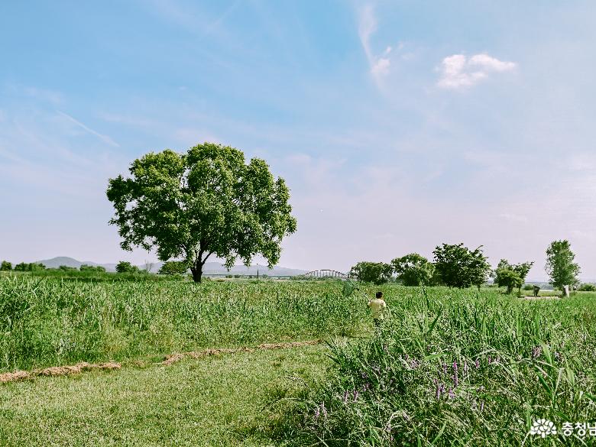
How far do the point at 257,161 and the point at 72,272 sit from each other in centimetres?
2095

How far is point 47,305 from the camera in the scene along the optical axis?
12.2 metres

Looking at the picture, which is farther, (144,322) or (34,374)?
(144,322)

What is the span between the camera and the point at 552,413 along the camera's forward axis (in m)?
3.56

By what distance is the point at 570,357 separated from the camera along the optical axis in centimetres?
518

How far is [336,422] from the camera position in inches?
211

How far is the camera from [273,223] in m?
40.1

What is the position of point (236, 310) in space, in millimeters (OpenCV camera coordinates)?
(-2506, 3538, 16199)

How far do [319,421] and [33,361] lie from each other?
909 centimetres

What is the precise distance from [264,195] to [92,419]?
33.6 meters

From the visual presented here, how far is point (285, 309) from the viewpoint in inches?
716

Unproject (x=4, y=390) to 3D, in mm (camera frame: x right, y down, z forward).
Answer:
(-6509, 3717, 8711)

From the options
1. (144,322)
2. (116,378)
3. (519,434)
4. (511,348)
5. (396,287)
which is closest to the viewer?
(519,434)

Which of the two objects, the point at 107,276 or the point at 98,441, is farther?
the point at 107,276

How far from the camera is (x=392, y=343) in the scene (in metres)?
5.80

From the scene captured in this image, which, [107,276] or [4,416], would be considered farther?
[107,276]

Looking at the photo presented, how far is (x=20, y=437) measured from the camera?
6.36 metres

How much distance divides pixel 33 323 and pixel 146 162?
93.8 ft

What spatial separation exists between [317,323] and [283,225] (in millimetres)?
23170

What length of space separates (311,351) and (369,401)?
869cm

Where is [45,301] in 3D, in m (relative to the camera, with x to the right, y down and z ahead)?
(-7.86, 2.43, 12.24)

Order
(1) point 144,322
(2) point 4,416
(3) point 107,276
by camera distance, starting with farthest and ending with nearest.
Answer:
(3) point 107,276, (1) point 144,322, (2) point 4,416

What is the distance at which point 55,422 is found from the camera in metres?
6.89
